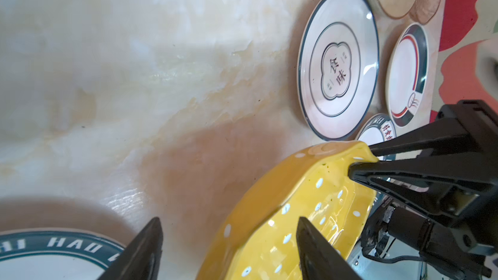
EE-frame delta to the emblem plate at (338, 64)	Right 15.7 centimeters, then up 1.8 centimeters, then forward 21.7 centimeters.
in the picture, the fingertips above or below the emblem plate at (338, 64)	Below.
